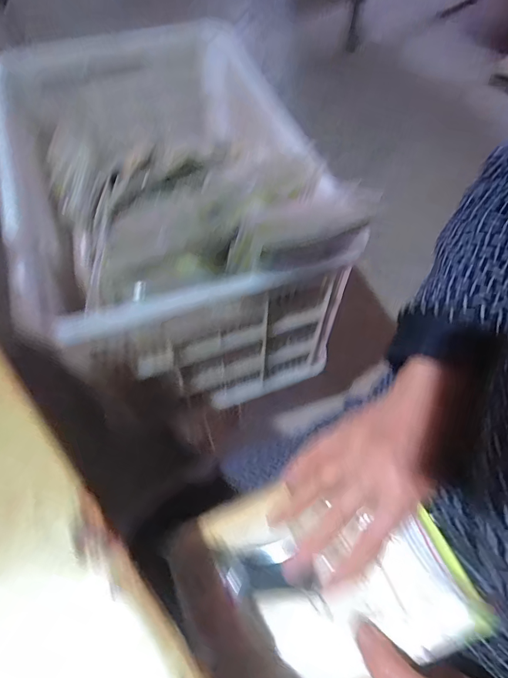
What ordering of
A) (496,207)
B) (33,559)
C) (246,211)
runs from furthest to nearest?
(246,211) > (496,207) > (33,559)

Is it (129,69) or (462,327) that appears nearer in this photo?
(462,327)

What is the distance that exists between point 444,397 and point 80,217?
0.591 metres

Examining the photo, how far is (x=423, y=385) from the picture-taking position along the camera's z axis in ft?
0.950

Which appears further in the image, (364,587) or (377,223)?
(377,223)

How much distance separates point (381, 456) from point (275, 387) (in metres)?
0.459

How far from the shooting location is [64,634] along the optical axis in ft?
0.746

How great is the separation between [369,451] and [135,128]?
2.658 feet

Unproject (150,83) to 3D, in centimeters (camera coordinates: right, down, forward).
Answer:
(-19.8, -48.9, 80.0)

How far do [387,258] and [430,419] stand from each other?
124.9cm

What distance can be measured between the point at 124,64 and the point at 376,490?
85.8 cm

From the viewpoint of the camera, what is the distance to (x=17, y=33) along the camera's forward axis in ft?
4.862

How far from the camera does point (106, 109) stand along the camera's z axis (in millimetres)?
807

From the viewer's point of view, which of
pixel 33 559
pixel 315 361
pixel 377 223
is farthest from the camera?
pixel 377 223

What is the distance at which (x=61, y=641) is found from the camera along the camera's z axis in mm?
225

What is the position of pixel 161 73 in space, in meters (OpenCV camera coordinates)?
(-0.173, -0.500, 0.785)

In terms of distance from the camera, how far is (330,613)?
0.285 meters

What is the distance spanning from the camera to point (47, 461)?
272 mm

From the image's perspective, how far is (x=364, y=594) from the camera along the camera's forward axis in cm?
28.5

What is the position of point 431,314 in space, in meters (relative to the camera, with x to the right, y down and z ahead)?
(0.137, -0.019, 0.310)

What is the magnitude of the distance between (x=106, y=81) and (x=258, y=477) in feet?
2.530

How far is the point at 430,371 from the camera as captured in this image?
292 mm
